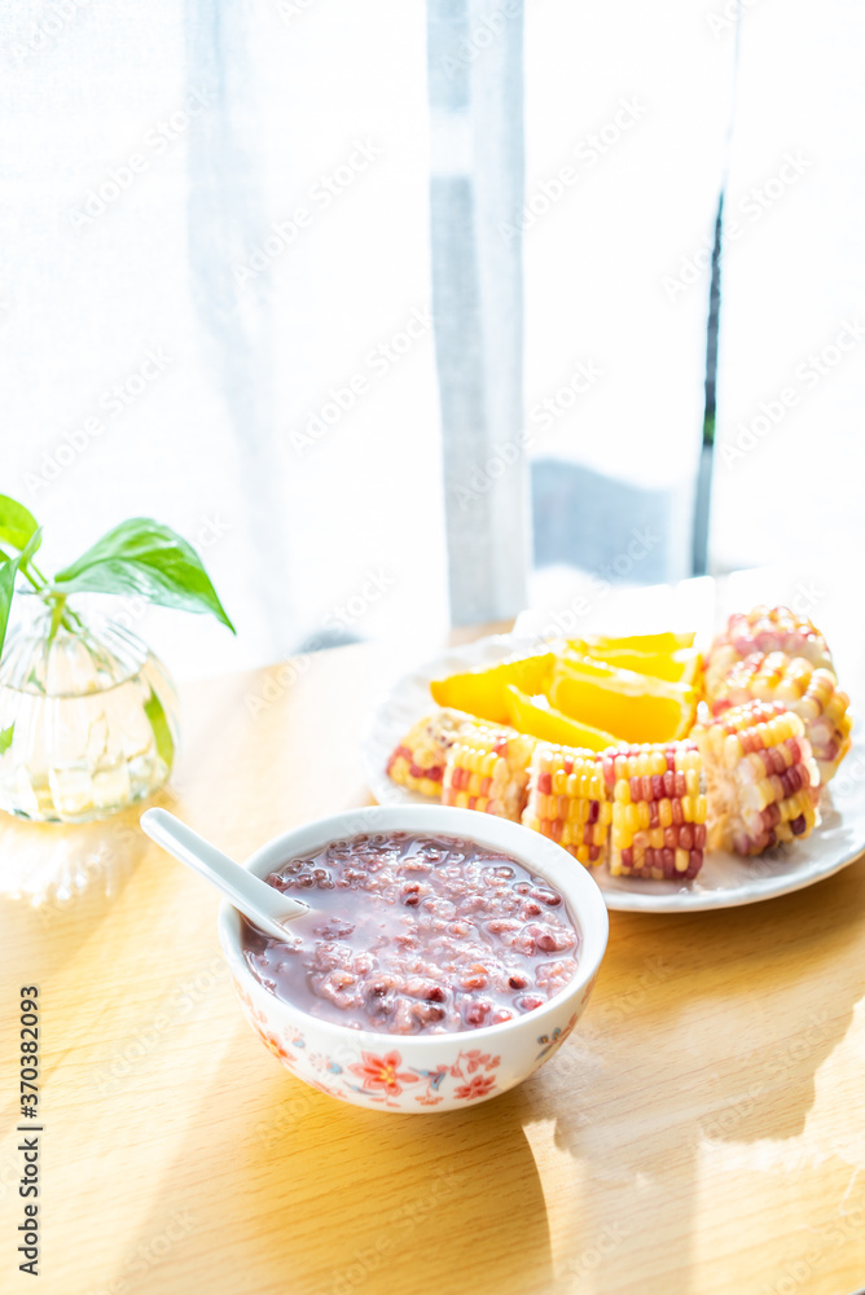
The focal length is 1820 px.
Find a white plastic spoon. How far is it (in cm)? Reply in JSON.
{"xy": [224, 873], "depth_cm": 56.1}
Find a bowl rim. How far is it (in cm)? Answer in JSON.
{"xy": [451, 824], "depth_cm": 61.1}
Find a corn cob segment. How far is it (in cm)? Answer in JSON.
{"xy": [758, 777], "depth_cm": 65.5}
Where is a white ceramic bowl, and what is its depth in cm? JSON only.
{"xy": [421, 1054], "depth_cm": 51.4}
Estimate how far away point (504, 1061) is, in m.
0.523
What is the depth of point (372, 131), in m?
0.940
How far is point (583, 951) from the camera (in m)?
0.554
